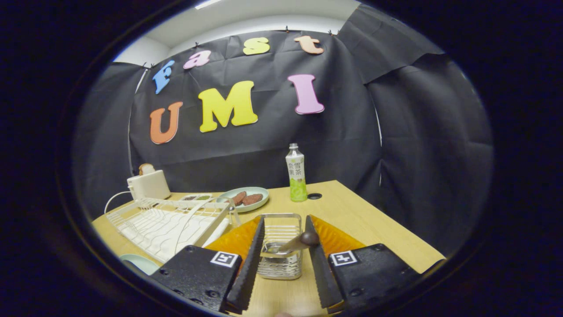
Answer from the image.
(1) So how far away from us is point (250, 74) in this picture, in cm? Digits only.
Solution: 67.2
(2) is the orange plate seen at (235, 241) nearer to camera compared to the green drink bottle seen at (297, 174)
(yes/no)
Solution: yes
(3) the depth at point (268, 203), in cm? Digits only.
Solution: 44.9
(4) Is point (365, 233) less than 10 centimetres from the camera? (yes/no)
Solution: no
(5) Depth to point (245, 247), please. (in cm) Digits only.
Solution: 8.4
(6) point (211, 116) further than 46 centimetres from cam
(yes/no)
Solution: yes
